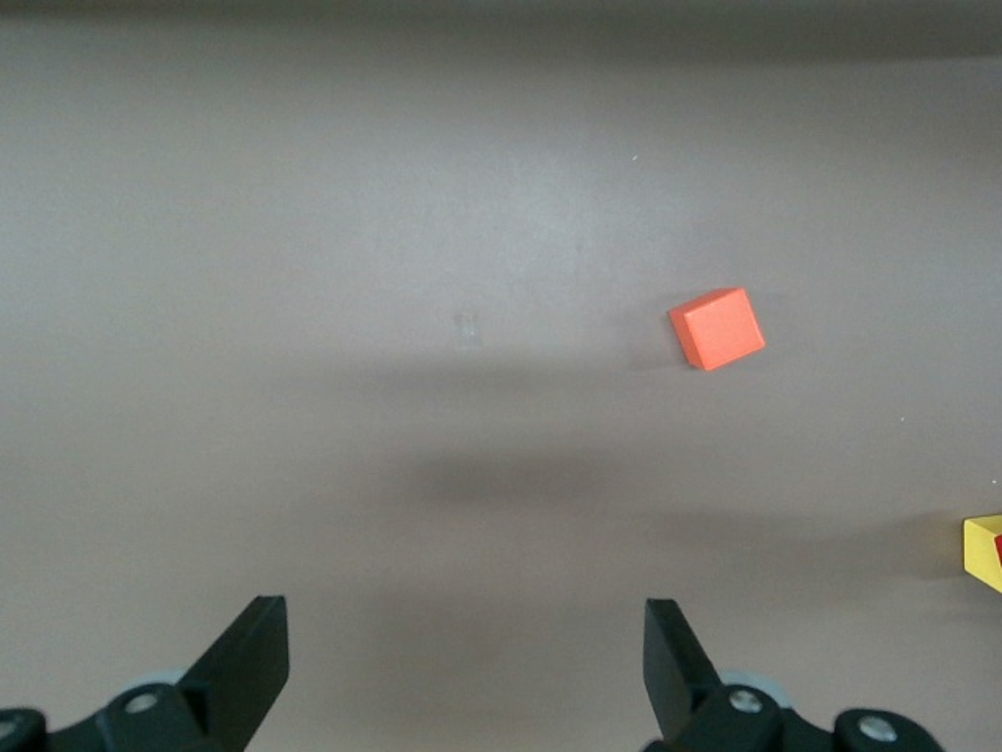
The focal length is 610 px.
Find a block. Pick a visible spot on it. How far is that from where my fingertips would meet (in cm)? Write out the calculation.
Where the fingertips would meet: pixel (467, 612), depth ≈ 16.4 cm
Block: pixel (714, 325), depth ≈ 45.8 cm
Forward = object depth - fingertip depth = 45.8 - 16.4 = 29.4 cm
Right of the fingertips ≈ 16.8 cm
Down from the fingertips ≈ -10.6 cm
Distance = √(forward² + right² + down²) = √(29.4² + 16.8² + (-10.6)²) = 35.5 cm
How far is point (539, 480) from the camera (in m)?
0.529
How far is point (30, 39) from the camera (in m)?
0.478
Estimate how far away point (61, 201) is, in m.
0.497
